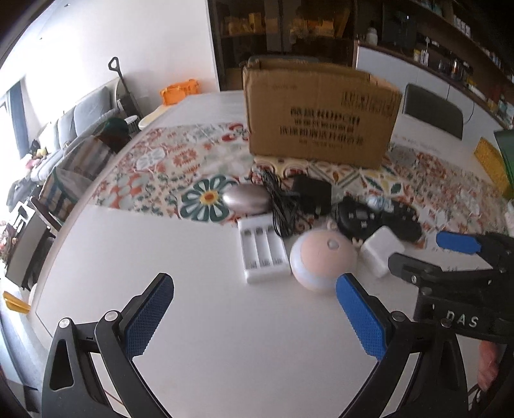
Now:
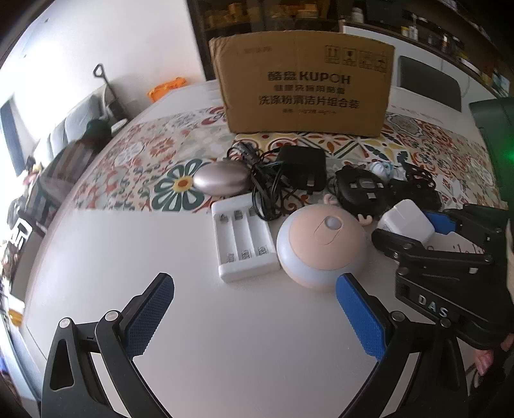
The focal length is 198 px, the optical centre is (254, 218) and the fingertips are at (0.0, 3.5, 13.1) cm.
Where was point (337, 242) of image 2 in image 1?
[335, 259]
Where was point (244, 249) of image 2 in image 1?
[264, 258]
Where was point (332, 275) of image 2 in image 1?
[331, 282]
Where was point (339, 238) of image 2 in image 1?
[337, 256]
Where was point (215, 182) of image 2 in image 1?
[241, 202]
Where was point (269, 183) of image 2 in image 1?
[287, 209]
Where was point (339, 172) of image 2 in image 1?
[340, 204]
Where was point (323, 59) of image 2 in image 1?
[339, 102]
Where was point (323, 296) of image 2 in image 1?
[325, 298]
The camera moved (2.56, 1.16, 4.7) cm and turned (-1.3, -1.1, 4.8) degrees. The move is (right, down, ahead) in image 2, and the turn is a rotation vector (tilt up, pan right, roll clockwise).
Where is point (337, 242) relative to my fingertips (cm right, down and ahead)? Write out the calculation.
In image 1: (335, 259)
Lens distortion: small
Without the rotation = (335, 259) rotated by (1.3, 1.1, -4.8) degrees = (342, 248)
Disparity in y = 248 - 242 = 6 px, too small to triangulate
Estimated depth ≈ 12.4 cm
Right of the camera ≈ 5.6 cm
Down from the camera ≈ 1.6 cm
Offset = (right, down, depth) - fingertips = (5.6, 1.6, 12.4) - (0.0, 3.5, 13.1) = (5.6, -1.9, -0.7) cm
Between the fingers? no
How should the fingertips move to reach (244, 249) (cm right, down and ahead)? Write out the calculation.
In image 1: (264, 258)
Lens distortion: small
Without the rotation = (264, 258) rotated by (1.3, 1.1, -4.8) degrees = (271, 252)
Disparity in x = 271 - 244 = 27 px
Pixels from centre = 271 - 254 = 17 px
Depth = (focal length × move right - pixels from centre × move ahead) / disparity = (198 × 2.56 - 17 × 4.7) / 27 = (506.88 - 79.9) / 27 = 426.98 / 27 = 15.8 cm
Right of the camera = (x - centre x) × depth / focal length = (244 - 254) × 15.8 / 198 = -0.8 cm
Down from the camera = (y - centre y) × depth / focal length = (249 - 218) × 15.8 / 198 = 2.5 cm
Offset = (right, down, depth) - fingertips = (-0.8, 2.5, 15.8) - (0.0, 3.5, 13.1) = (-0.8, -1.0, 2.7) cm
Between the fingers? no
